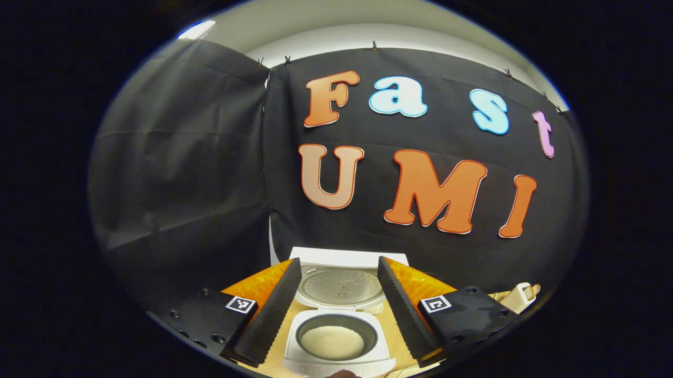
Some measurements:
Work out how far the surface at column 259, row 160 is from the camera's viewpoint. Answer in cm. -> around 89.6 centimeters
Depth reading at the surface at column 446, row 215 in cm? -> around 51.0 centimeters
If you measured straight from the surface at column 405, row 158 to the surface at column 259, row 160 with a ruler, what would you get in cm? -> around 77.5 centimeters
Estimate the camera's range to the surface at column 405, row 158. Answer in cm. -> around 56.3 centimeters
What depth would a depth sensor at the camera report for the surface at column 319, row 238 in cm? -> around 83.6 centimeters
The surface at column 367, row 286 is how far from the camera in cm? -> around 30.4 centimeters
